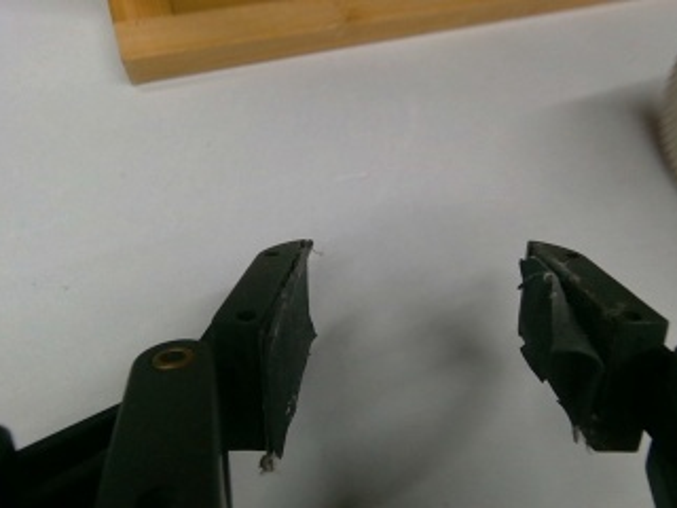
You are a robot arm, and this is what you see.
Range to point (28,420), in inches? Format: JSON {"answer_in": 5.0}
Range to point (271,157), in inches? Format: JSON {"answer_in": 6.7}
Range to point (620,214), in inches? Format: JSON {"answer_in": 6.6}
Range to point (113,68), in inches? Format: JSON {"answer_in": 7.4}
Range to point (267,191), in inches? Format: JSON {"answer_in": 6.4}
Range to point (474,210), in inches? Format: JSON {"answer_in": 6.5}
